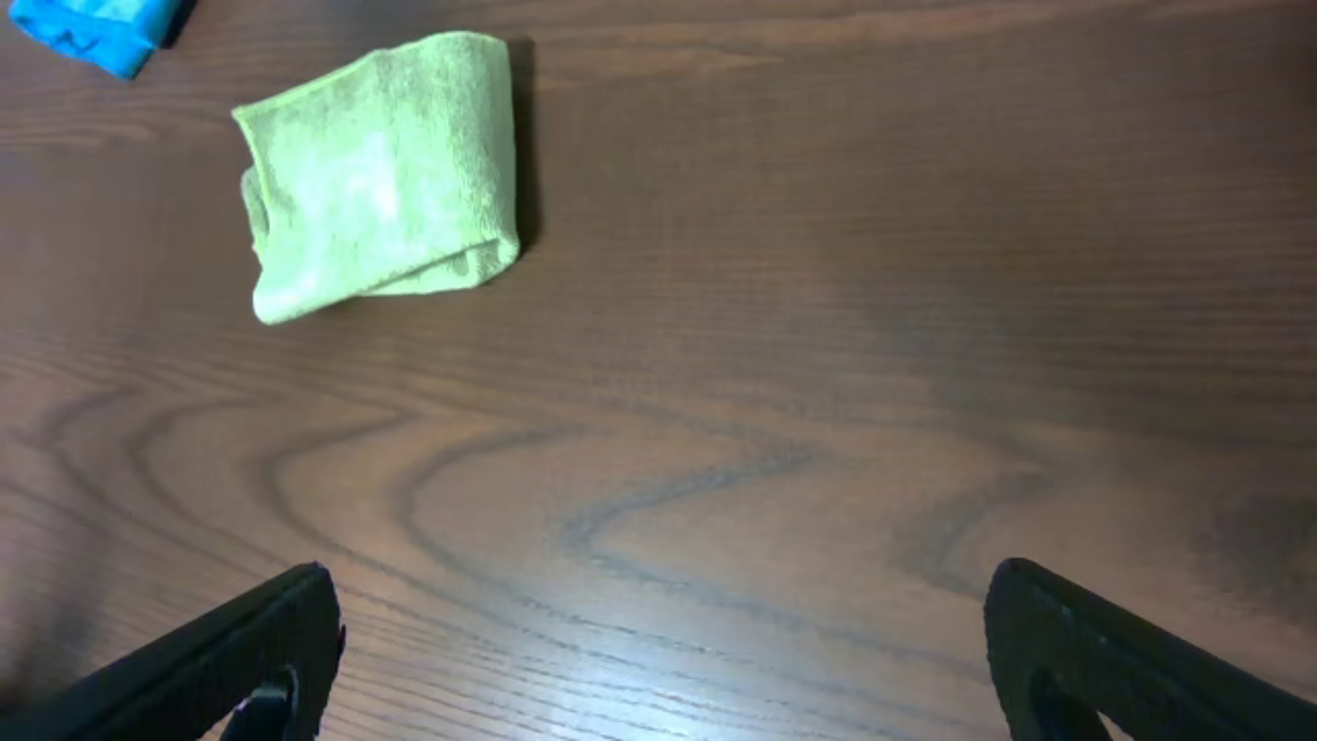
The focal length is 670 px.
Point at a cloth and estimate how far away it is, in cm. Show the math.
Position in the image: (381, 178)
Edge pixels: (359, 61), (401, 292)
Apparent size = √((401 - 359)² + (292 - 61)²) = 235 px
True size ≈ 11.8 cm
Depth = focal length · true size / apparent size = 670 · 11.8 / 235 = 33.6 cm
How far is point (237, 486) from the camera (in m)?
0.368
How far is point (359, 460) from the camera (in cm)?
34.2
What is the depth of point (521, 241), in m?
0.338
